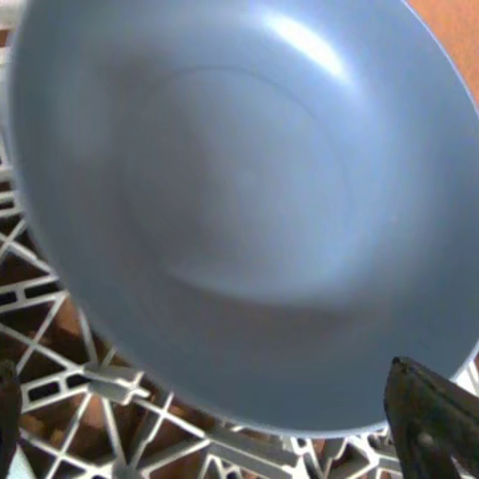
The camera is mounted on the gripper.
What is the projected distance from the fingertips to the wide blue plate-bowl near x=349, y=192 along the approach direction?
15.3 cm in the pointing direction.
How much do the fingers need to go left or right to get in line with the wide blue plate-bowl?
My estimate is 8.4 cm to the right.
